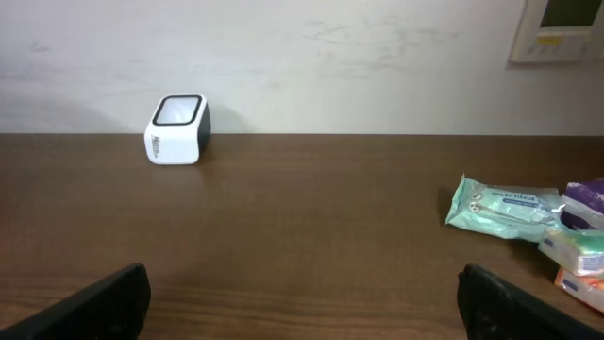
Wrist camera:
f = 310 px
Query: Which sits further from the lens, the spot at pixel (142, 191) or the spot at pixel (457, 98)?
Result: The more distant is the spot at pixel (457, 98).
Query: Let me know the depth of the spot at pixel (227, 104).
Result: It's about 61.5 centimetres away.
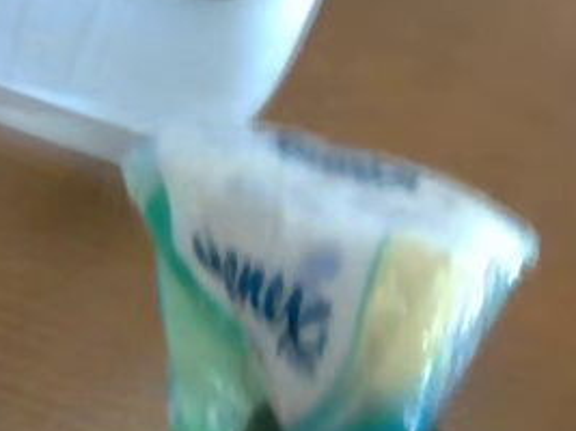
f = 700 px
Query: Which sits further from the lens, the spot at pixel (203, 63) or the spot at pixel (149, 300)?
Result: The more distant is the spot at pixel (149, 300).
Query: Let me know the depth of the spot at pixel (158, 337).
Result: It's about 17.6 centimetres away.
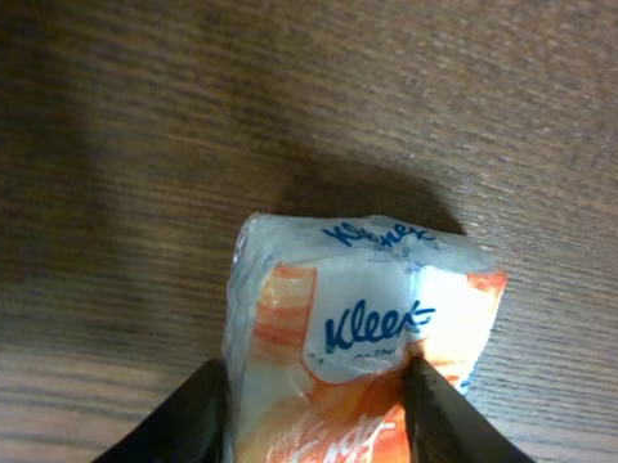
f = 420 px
Query: Which sits further from the lens, the spot at pixel (8, 163) or the spot at pixel (35, 416)?
Result: The more distant is the spot at pixel (35, 416).
Query: Let me know the depth of the spot at pixel (97, 53).
Result: It's about 7.2 centimetres away.
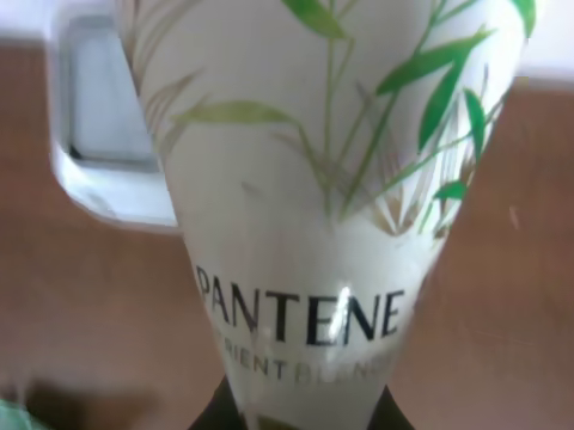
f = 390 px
Query: Which sits further from the lens, the spot at pixel (364, 266) or the spot at pixel (563, 141)?
Result: The more distant is the spot at pixel (563, 141).
Query: Let me know the depth of the spot at pixel (468, 268).
Result: It's about 25.2 centimetres away.
